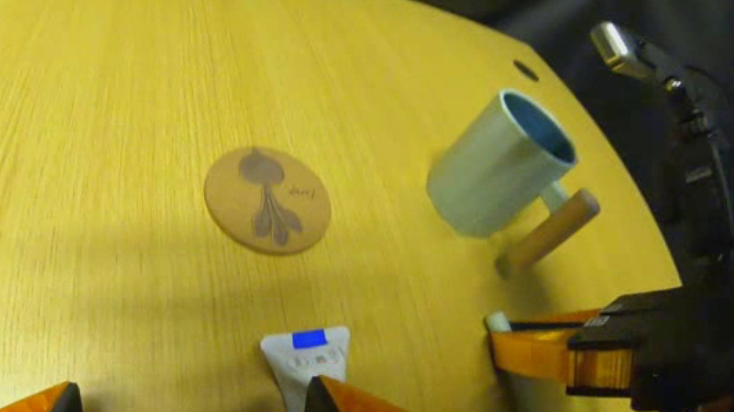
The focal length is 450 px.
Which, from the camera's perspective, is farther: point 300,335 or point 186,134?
point 186,134

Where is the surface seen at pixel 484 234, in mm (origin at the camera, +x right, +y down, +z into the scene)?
(95, 25, 341)

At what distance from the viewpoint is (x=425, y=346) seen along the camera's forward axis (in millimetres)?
257

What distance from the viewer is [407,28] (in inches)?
22.42

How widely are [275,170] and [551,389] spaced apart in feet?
0.892

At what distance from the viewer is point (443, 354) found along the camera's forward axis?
0.260 m

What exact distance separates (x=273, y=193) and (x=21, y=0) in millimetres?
326

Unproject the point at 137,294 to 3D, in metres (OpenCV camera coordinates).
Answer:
(-0.109, 0.050, 0.189)

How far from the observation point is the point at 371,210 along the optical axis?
1.003 ft

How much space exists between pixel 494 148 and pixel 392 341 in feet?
0.499

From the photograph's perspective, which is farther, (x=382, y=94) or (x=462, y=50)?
(x=462, y=50)

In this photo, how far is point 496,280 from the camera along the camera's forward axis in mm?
326

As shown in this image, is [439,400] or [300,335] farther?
[439,400]

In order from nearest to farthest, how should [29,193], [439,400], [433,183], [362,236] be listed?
[29,193]
[439,400]
[362,236]
[433,183]

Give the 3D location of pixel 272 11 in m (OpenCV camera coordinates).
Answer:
(-0.088, -0.243, 0.438)

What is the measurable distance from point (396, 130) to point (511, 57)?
0.462 metres

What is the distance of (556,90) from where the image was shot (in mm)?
732

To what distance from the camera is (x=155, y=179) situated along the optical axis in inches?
9.24

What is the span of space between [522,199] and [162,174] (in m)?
0.241

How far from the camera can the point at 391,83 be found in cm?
43.9

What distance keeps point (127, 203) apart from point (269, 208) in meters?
0.085

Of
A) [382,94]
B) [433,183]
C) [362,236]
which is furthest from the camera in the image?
[382,94]

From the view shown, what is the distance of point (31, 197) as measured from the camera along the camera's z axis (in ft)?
0.609
